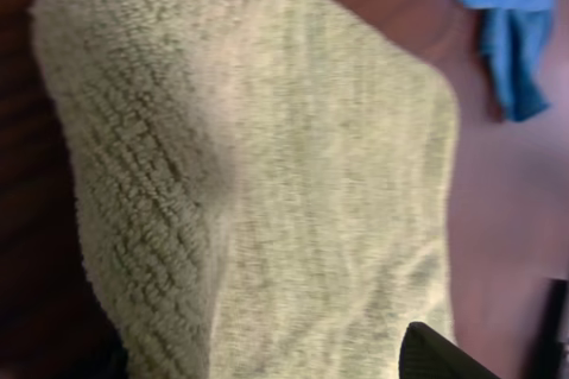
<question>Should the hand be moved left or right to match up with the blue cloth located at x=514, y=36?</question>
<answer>I'd say right.</answer>
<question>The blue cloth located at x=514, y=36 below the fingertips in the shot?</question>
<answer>No.</answer>
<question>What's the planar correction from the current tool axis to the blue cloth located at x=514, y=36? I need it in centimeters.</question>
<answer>It's 20.5 cm right and 5.6 cm up.</answer>
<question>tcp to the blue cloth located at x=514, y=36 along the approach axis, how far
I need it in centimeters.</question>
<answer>About 28.6 cm along the axis.</answer>
